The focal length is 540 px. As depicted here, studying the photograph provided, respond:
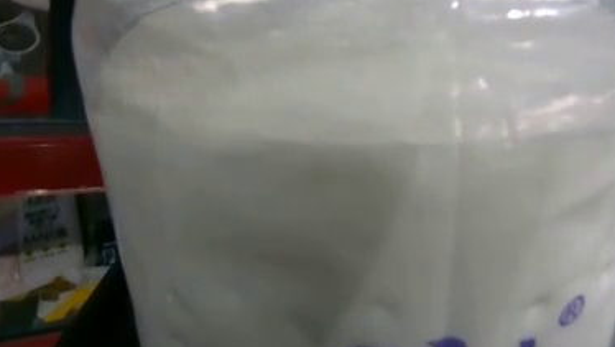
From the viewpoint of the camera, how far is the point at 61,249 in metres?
0.609

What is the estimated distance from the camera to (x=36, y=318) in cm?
63.6

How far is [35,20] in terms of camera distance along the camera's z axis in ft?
0.862

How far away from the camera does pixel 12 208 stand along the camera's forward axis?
624 mm

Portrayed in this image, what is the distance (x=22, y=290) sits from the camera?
0.607 m

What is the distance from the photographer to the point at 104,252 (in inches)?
24.17

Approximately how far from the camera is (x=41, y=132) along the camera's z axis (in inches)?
11.94
